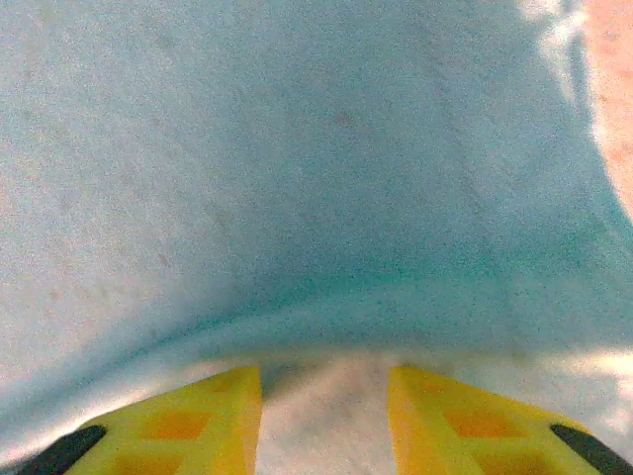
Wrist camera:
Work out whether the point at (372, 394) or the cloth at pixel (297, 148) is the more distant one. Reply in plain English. The point at (372, 394) is farther.
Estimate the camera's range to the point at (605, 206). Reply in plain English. It's 76 mm away.
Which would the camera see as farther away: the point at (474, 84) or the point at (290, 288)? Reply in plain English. The point at (290, 288) is further away.
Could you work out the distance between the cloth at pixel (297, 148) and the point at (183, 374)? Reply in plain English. It's about 72 mm.
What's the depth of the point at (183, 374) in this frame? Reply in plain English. Close to 108 mm.
